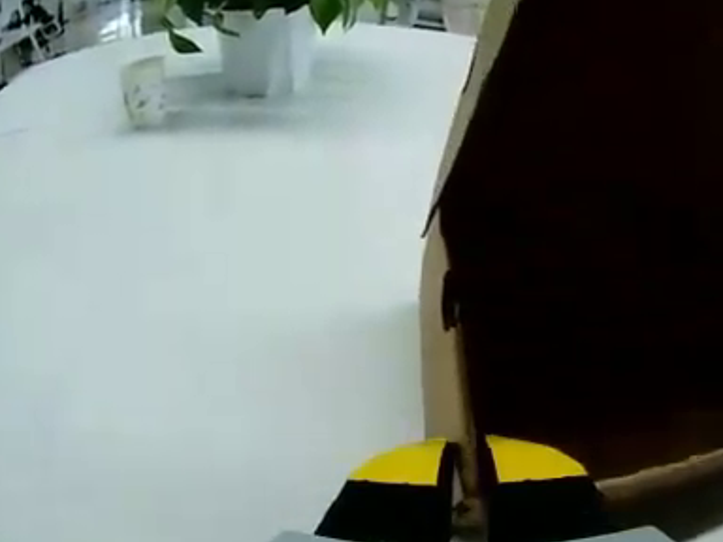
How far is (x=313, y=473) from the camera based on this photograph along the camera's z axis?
18.5 centimetres

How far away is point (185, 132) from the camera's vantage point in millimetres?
439

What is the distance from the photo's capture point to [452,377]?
13.1cm

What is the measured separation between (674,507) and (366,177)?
1.183 feet

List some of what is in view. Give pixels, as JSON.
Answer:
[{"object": "shoe box", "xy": [644, 286]}]

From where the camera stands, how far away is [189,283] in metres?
0.273

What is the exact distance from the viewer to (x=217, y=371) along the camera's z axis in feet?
0.738

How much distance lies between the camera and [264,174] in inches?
14.62

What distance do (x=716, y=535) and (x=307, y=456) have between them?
246 millimetres

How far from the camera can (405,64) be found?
25.35 inches

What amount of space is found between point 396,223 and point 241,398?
0.184 meters

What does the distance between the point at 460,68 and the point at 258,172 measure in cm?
48.2

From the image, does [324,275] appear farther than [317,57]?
No

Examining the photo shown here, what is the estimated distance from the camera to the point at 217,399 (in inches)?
8.35

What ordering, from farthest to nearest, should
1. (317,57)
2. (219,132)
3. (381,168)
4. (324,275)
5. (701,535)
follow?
1. (317,57)
2. (219,132)
3. (381,168)
4. (324,275)
5. (701,535)

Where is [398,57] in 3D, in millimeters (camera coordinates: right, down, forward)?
(49, -401, 676)

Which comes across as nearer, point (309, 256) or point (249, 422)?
point (249, 422)

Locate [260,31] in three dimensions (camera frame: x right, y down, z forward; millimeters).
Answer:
(-147, -294, 429)
